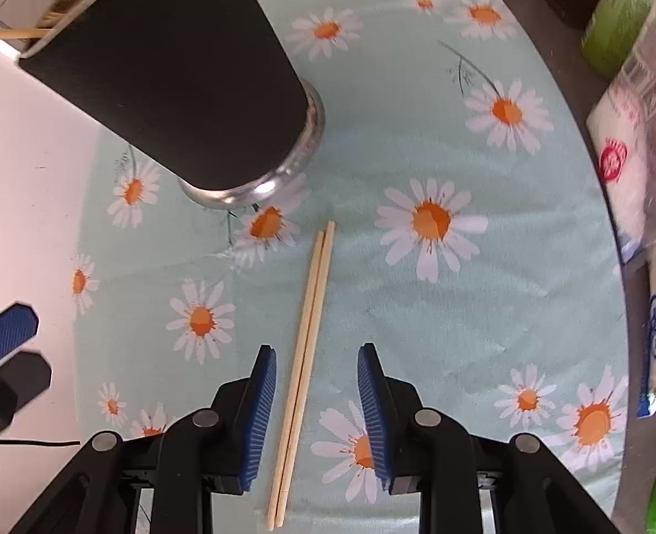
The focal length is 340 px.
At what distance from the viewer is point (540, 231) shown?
16.8 cm

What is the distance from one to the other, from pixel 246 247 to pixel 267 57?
0.378 feet

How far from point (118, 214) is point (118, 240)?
0.025 m

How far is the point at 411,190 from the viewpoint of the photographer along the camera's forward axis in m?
0.191

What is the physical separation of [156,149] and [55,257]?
1.425 m

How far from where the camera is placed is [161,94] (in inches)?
4.54

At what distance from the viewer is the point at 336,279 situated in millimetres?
191

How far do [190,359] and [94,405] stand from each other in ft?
0.399

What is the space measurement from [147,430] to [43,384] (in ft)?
0.480

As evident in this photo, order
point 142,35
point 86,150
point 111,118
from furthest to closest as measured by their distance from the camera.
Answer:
point 86,150, point 111,118, point 142,35

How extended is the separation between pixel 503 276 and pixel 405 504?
0.141m

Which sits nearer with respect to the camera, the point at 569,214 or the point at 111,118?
the point at 111,118

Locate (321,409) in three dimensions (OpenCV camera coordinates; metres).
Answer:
(-0.003, 0.080, 0.179)

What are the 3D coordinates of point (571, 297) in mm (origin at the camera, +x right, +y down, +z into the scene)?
(139, 17, 156)

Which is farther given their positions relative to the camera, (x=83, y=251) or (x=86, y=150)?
(x=86, y=150)

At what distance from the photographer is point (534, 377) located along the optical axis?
15.4 cm

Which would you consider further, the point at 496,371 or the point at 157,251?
the point at 157,251

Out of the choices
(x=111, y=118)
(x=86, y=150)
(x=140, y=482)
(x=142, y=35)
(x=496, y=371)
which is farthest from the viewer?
(x=86, y=150)

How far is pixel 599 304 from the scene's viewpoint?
150 mm

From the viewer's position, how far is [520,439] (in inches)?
2.58

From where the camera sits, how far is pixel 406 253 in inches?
7.27

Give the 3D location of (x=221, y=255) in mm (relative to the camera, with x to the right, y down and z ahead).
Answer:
(-69, -8, 212)

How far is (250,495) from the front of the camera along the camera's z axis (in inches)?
6.98
